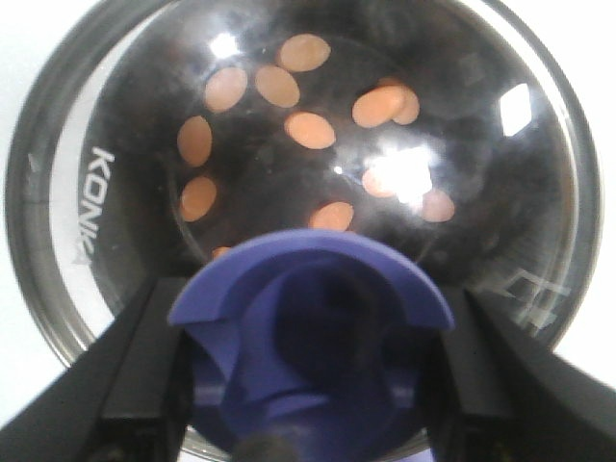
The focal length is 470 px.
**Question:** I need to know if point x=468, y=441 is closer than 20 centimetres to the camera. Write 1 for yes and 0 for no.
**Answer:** 1

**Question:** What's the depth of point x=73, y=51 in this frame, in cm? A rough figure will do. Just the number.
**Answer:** 16

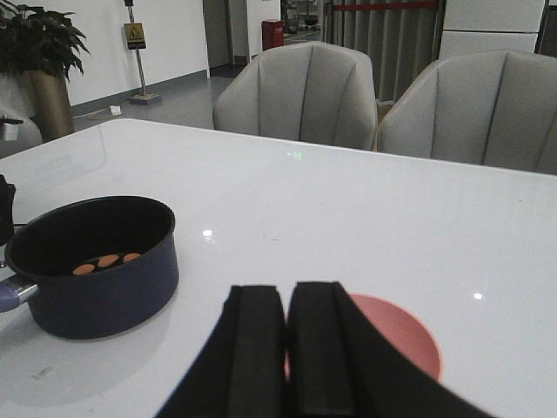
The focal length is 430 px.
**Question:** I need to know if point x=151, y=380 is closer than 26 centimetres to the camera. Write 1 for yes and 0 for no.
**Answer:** 0

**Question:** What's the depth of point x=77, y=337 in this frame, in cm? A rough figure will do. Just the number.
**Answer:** 44

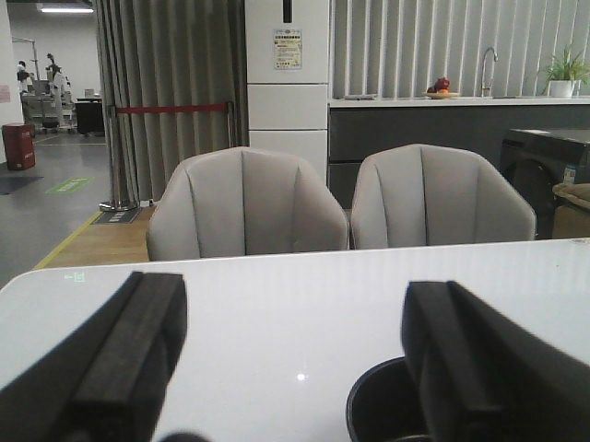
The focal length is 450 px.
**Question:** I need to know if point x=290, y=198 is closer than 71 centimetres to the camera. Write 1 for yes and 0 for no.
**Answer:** 0

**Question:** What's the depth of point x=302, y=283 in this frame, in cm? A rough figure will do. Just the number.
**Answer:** 78

